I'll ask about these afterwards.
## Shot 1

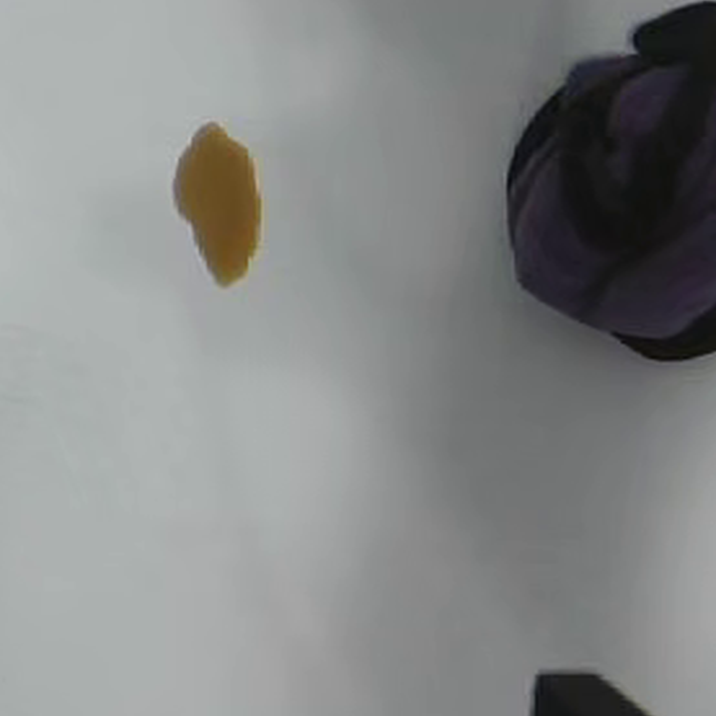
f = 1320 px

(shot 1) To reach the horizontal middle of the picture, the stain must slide right.
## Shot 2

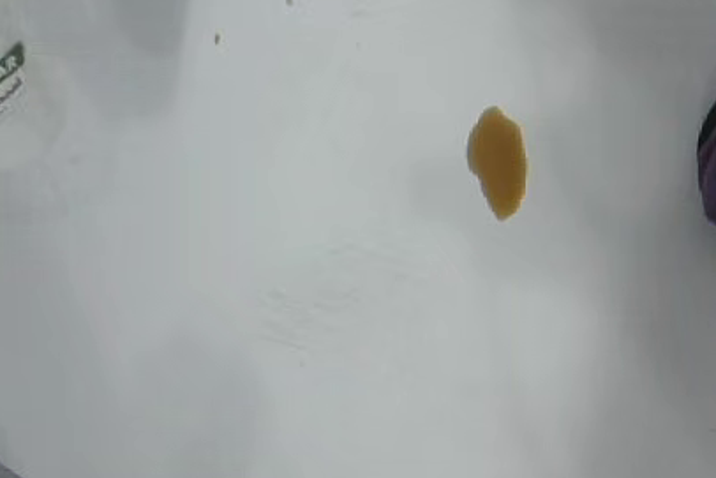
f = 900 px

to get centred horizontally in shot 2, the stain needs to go left.
